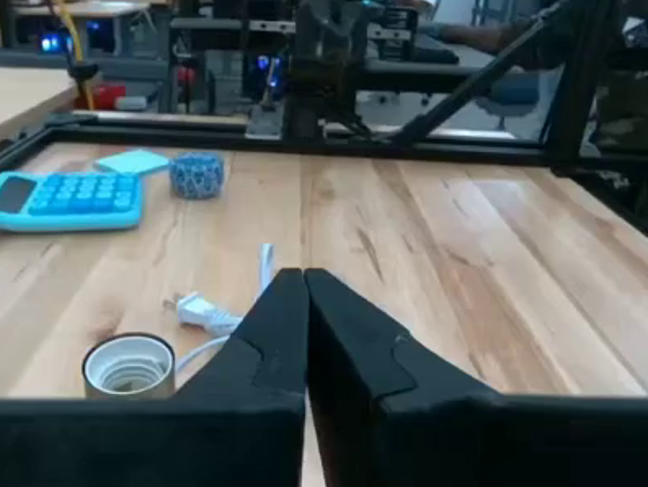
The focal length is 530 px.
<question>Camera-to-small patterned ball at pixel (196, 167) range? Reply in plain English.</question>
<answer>Maybe 576mm.</answer>
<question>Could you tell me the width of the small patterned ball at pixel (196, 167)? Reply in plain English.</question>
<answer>It's about 59mm across.</answer>
